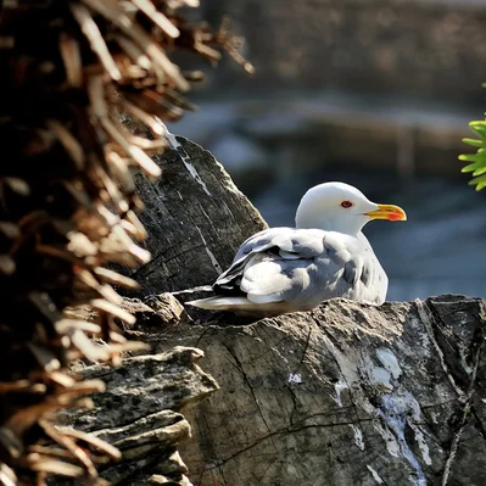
In camera coordinates, the rock at (x=190, y=221) has a depth of 10 feet.
